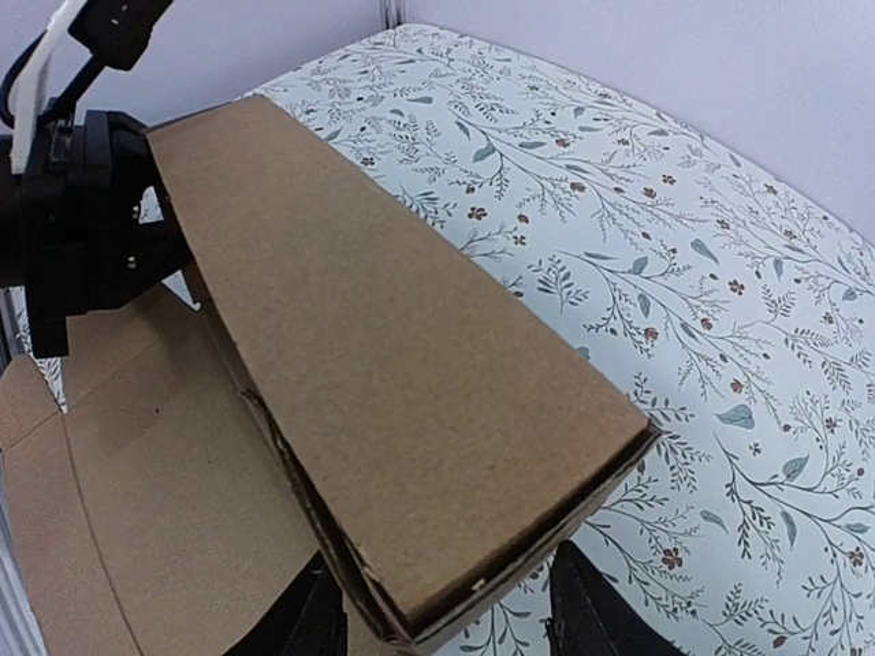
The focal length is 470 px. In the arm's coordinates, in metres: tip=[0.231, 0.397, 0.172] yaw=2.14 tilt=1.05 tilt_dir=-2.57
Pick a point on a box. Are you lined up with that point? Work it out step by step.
Box: at (353, 368)
Going straight down, the gripper lands at: (444, 564)
Gap right in the image ~ -0.013 m
Gap up in the image ~ 0.025 m
Image right, in the arm's axes = (cos(yaw), sin(yaw)) = (cos(2.14), sin(2.14)) = (-0.539, 0.842)
Image up, in the arm's axes = (-sin(yaw), cos(yaw)) = (-0.842, -0.539)
Move = gap right * image right + gap up * image up = -0.013 * (-0.539, 0.842) + 0.025 * (-0.842, -0.539) = (-0.014, -0.024) m
New position = tip + move = (0.231, 0.397) + (-0.014, -0.024) = (0.217, 0.373) m
Distance to move = sqrt((-0.014)**2 + (-0.024)**2) = 0.028 m
Lined up (within 0.02 m)? 0.028 >= 0.02, so no
